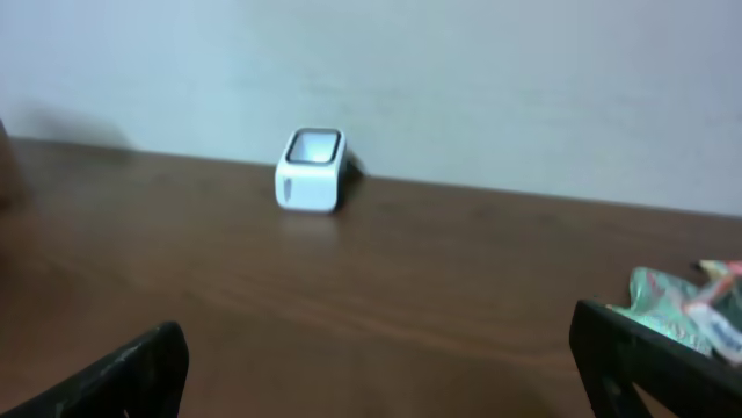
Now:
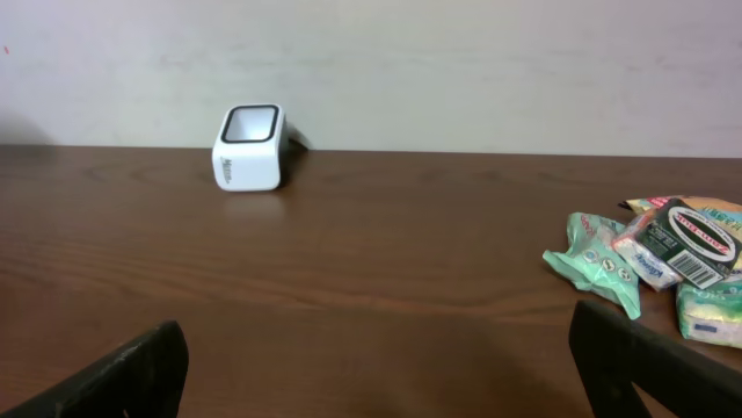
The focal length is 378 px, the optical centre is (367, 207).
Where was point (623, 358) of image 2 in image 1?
on the gripper
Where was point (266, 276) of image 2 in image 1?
[318, 298]
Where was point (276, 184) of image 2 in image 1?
[332, 206]
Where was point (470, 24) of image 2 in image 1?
[537, 67]
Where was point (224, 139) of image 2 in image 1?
[288, 159]
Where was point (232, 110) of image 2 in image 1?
[297, 132]
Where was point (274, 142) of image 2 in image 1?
[334, 166]
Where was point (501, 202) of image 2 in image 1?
[557, 247]
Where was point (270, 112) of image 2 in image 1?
[333, 136]
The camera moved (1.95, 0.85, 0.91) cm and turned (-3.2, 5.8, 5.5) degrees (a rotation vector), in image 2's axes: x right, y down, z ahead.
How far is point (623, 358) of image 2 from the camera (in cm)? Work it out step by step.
Match in image 1: it moves with the camera, so can't triangulate
Estimated depth ≈ 7.4 cm
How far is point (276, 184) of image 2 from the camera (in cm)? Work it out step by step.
Match in image 1: (332, 206)
Lens distortion: small
Corrected for the turn = (332, 206) rotated by (3.2, -5.8, -5.5) degrees = (292, 190)
Parallax in x = 292 - 276 = 16 px
Pixels from centre = 292 - 367 = -75 px
Depth = (focal length · move right - pixels from centre · move ahead) / parallax = (378 · 1.95 - (-75) · 0.91) / 16 = (737.1 - (-68.25)) / 16 = 805.35 / 16 = 50.3 cm
